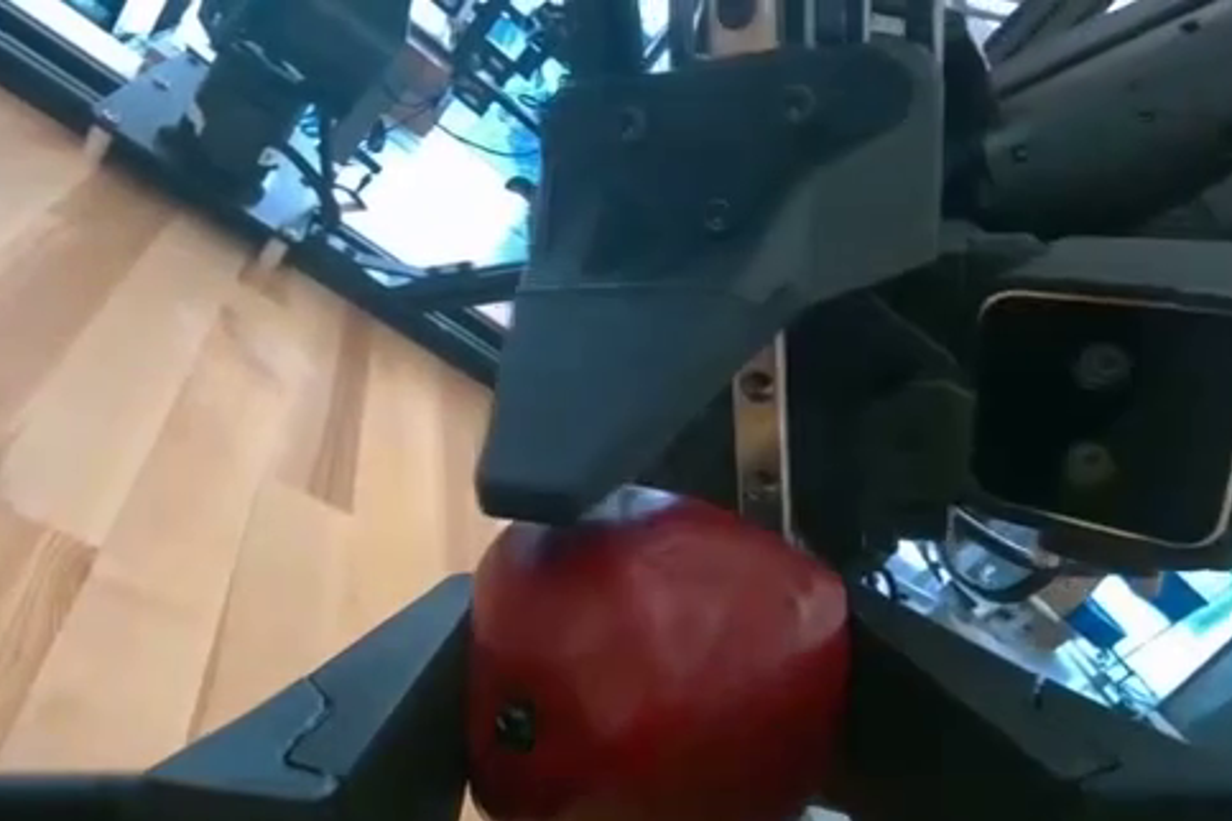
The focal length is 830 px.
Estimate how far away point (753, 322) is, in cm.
10.3
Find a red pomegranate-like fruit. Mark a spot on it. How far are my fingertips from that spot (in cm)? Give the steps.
Where the fingertips would meet: at (658, 612), depth ~ 11.0 cm
Red pomegranate-like fruit: at (659, 651), depth ~ 7.9 cm
Ahead = object depth - fingertip depth = 7.9 - 11.0 = -3.1 cm
Right of the fingertips ~ -0.3 cm
Down from the fingertips ~ -0.2 cm
Straight-line distance = sqrt(ahead**2 + right**2 + down**2) = sqrt((-3.1)**2 + (-0.3)**2 + (-0.2)**2) = 3.1 cm
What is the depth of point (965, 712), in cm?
6.9
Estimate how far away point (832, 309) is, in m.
0.140
